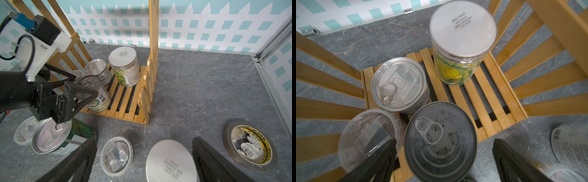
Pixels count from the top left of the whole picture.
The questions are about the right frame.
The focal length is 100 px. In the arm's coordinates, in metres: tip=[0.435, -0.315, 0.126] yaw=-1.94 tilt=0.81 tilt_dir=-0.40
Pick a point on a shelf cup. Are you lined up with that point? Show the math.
Shelf cup: pixel (367, 138)
Where the gripper would land if lowered straight down: (443, 144)
Offset right in the image ≈ -0.090 m
Offset up in the image ≈ 0.004 m
Image right, in the arm's axes = (cos(yaw), sin(yaw)) = (cos(-1.94), sin(-1.94)) = (-0.361, -0.933)
Image up, in the arm's axes = (-sin(yaw), cos(yaw)) = (0.933, -0.361)
Move = offset right × image right + offset up × image up = -0.090 × (-0.361, -0.933) + 0.004 × (0.933, -0.361) = (0.036, 0.083) m
New position = tip + move = (0.435, -0.315) + (0.036, 0.083) = (0.471, -0.232) m
Length of the move = √(0.036² + 0.083²) = 0.090 m
Lined up (within 0.02 m)? 0.090 ≥ 0.02, so no
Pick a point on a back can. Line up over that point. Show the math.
Back can: pixel (398, 83)
Where the gripper would land if lowered straight down: (443, 144)
Offset right in the image ≈ -0.063 m
Offset up in the image ≈ 0.070 m
Image right, in the arm's axes = (cos(yaw), sin(yaw)) = (cos(-1.94), sin(-1.94)) = (-0.361, -0.933)
Image up, in the arm's axes = (-sin(yaw), cos(yaw)) = (0.933, -0.361)
Move = offset right × image right + offset up × image up = -0.063 × (-0.361, -0.933) + 0.070 × (0.933, -0.361) = (0.088, 0.034) m
New position = tip + move = (0.435, -0.315) + (0.088, 0.034) = (0.523, -0.281) m
Length of the move = √(0.088² + 0.034²) = 0.094 m
Lined up before the move (within 0.02 m)? 0.094 ≥ 0.02, so no
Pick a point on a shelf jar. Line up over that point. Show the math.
Shelf jar: pixel (461, 36)
Where the gripper would land if lowered straight down: (443, 144)
Offset right in the image ≈ 0.022 m
Offset up in the image ≈ 0.112 m
Image right, in the arm's axes = (cos(yaw), sin(yaw)) = (cos(-1.94), sin(-1.94)) = (-0.361, -0.933)
Image up, in the arm's axes = (-sin(yaw), cos(yaw)) = (0.933, -0.361)
Move = offset right × image right + offset up × image up = 0.022 × (-0.361, -0.933) + 0.112 × (0.933, -0.361) = (0.097, -0.061) m
New position = tip + move = (0.435, -0.315) + (0.097, -0.061) = (0.532, -0.376) m
Length of the move = √(0.097² + (-0.061)²) = 0.115 m
Lined up before the move (within 0.02 m)? 0.115 ≥ 0.02, so no
